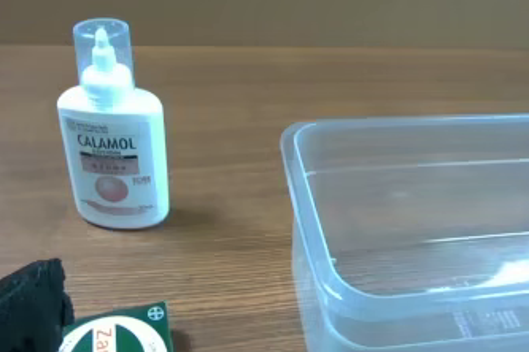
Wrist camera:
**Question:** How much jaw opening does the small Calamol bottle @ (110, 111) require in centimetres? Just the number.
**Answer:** 6.0

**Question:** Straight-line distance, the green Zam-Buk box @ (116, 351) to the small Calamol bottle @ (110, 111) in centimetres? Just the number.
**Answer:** 12.7

